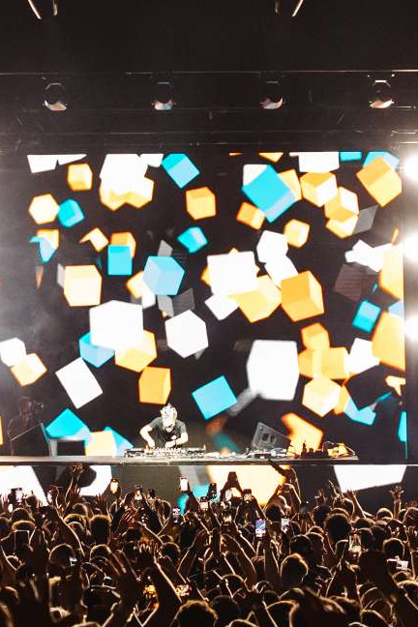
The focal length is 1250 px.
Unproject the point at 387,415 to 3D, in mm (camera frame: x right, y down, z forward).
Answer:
(2355, 1326, 16788)

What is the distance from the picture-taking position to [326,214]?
17116mm

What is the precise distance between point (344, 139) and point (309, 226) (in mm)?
2012

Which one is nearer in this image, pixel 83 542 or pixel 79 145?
pixel 83 542

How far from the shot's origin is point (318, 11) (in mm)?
10750

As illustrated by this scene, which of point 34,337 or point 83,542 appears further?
point 34,337

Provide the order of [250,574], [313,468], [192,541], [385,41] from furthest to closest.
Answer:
1. [313,468]
2. [385,41]
3. [192,541]
4. [250,574]

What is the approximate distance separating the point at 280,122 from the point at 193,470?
481 centimetres

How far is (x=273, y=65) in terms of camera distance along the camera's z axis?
10.8 m

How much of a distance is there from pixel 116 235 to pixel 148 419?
2.53 metres

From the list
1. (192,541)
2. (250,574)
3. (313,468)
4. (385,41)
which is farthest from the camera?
(313,468)

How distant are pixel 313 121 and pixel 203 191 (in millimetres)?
2810

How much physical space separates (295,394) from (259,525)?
6.92m

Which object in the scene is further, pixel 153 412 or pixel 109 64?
pixel 153 412

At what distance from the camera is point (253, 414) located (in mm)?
16877

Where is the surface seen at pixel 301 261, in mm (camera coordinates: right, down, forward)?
(1259, -713, 17077)

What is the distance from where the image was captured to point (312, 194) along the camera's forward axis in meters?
17.1

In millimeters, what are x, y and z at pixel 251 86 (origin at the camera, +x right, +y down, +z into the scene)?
(450, -2414, 13153)

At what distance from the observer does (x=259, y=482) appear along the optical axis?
1605cm

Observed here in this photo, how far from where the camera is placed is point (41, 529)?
7657 millimetres

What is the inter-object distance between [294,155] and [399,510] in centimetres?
582

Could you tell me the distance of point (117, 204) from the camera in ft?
56.7

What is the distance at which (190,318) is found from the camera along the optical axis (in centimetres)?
1708
